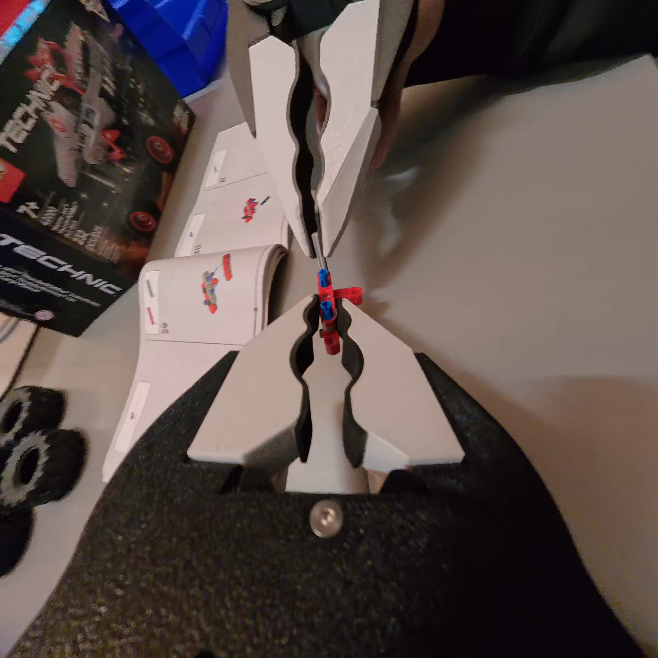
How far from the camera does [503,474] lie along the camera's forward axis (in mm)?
61

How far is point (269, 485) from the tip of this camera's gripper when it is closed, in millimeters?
106

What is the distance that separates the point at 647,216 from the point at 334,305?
0.17 metres

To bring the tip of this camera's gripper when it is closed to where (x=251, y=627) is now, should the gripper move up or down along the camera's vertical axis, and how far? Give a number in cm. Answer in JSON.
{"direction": "down", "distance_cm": 5.6}

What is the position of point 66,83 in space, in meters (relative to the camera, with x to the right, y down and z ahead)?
(-0.228, -0.214, 0.240)

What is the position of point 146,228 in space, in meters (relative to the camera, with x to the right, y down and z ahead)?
(-0.198, -0.109, 0.300)

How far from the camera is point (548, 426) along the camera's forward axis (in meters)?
0.13

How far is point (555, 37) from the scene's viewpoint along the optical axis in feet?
0.58

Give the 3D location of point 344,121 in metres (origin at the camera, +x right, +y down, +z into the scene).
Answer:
(0.007, -0.090, 0.120)

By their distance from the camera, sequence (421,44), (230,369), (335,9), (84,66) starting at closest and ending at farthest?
1. (230,369)
2. (335,9)
3. (421,44)
4. (84,66)

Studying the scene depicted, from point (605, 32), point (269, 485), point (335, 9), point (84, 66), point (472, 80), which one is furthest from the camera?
point (84, 66)

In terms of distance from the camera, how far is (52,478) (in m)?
0.21

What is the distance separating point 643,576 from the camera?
10.1 cm

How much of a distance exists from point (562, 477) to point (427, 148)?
0.22 m

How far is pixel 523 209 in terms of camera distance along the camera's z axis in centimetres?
16.6

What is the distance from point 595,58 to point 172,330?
360 millimetres

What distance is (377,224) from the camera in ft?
0.66

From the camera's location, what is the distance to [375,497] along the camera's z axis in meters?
0.05

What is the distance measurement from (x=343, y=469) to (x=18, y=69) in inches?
14.76

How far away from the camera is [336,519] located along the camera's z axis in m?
0.05

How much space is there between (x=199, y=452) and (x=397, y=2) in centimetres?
17.2

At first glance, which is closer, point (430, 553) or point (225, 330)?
point (430, 553)

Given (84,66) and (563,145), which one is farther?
(84,66)

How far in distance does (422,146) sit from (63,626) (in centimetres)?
27.6

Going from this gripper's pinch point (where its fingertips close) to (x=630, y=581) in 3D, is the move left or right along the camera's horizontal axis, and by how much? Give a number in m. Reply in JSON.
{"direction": "right", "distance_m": 0.111}

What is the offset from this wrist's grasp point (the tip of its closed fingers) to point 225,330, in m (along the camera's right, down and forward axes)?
(-0.076, 0.016, 0.051)
